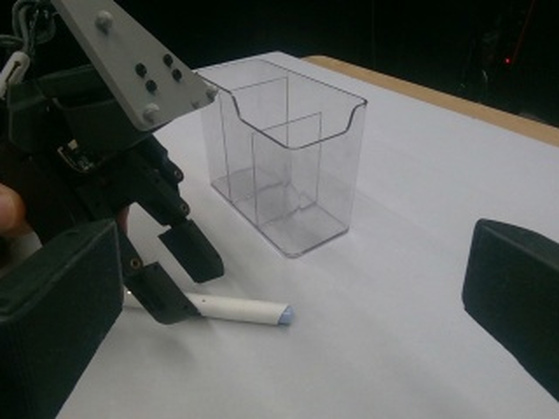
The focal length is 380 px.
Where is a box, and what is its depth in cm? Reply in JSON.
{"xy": [301, 196], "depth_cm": 24.0}
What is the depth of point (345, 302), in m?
0.235
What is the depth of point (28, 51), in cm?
15.0
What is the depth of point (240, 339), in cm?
21.5
